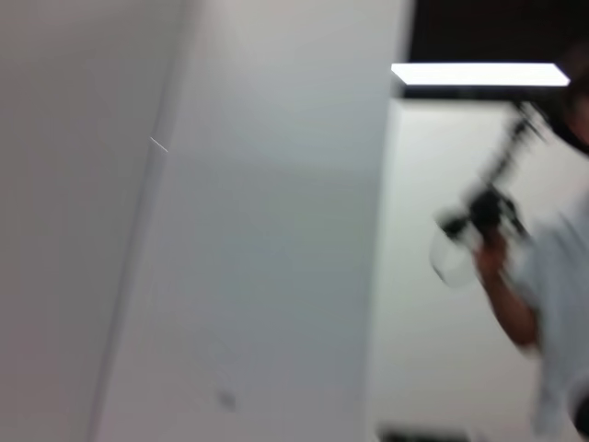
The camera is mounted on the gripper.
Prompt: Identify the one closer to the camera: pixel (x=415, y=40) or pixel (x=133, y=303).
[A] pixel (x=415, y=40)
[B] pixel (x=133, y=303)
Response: B

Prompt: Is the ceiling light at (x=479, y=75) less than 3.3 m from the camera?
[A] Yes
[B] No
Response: A

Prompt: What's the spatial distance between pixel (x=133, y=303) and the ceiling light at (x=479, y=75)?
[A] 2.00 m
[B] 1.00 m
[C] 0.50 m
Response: A

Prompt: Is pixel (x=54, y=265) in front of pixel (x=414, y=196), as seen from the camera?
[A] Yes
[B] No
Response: A

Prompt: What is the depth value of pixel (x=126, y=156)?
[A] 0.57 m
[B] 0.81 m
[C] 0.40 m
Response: B

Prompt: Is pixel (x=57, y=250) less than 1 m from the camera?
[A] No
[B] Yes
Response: B

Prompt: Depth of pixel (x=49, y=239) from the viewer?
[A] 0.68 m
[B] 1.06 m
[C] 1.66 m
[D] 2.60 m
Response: A

